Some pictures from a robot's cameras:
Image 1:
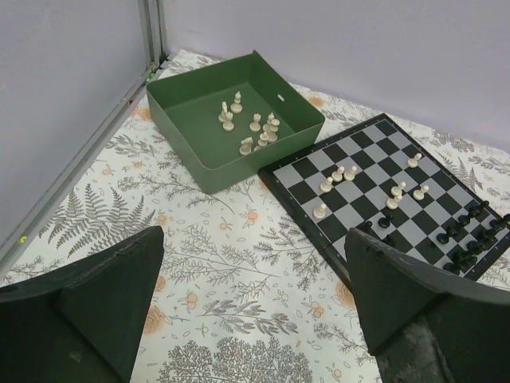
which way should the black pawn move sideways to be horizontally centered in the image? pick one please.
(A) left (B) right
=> A
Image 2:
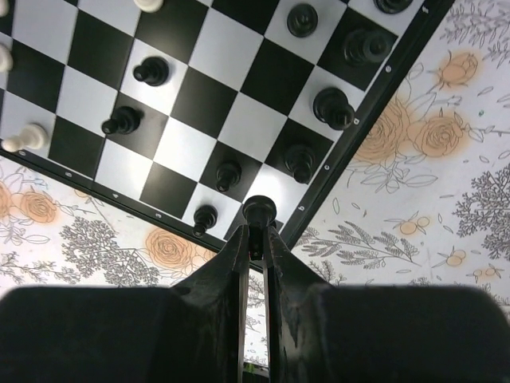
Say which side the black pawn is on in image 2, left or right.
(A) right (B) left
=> B
